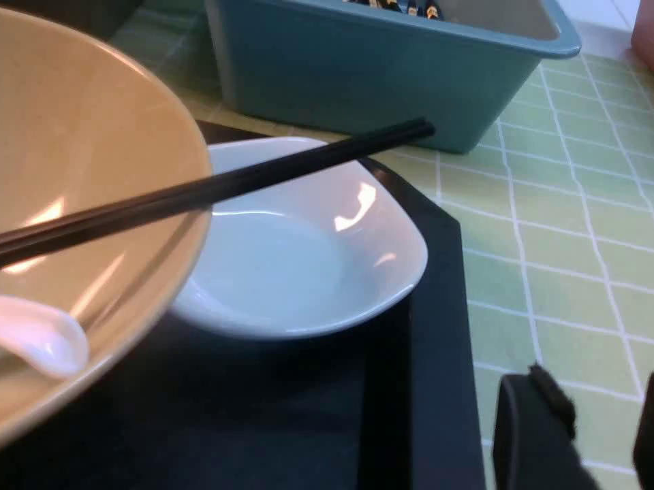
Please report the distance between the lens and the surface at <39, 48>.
252 millimetres
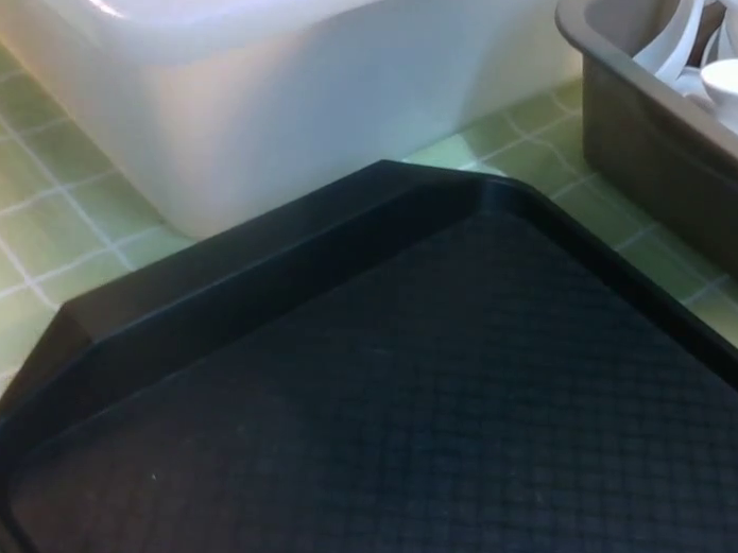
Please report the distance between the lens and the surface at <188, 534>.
380 millimetres
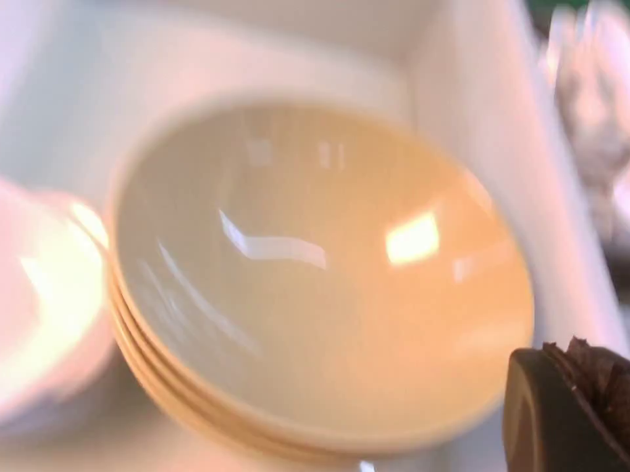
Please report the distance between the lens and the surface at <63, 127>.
422 millimetres
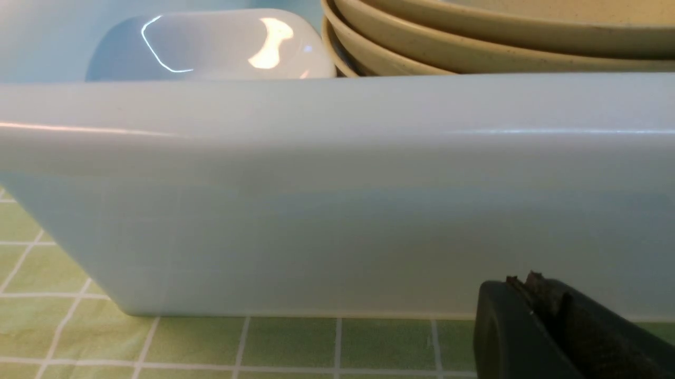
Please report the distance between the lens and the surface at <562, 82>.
138 millimetres
